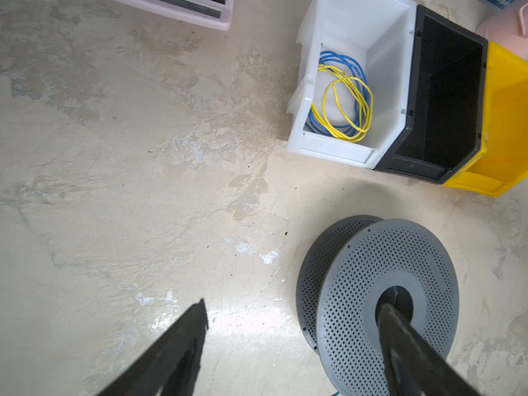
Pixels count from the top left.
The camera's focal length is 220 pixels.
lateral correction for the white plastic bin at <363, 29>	right by 0.097 meters
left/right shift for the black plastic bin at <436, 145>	right by 0.222 meters
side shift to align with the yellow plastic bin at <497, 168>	right by 0.339 meters
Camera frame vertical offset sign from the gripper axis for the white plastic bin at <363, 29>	up
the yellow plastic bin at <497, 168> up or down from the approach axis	down
